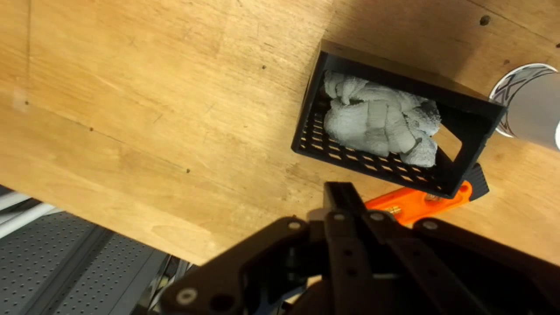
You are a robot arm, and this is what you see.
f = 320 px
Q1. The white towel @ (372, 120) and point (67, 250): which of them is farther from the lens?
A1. Point (67, 250)

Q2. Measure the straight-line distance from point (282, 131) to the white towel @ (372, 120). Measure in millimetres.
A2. Around 140 millimetres

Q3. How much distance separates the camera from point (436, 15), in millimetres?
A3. Around 315 millimetres

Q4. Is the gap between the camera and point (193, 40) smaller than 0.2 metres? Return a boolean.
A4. False

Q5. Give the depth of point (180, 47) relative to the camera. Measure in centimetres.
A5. Around 36.1 centimetres

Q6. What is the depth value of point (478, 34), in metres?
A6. Around 0.318 metres

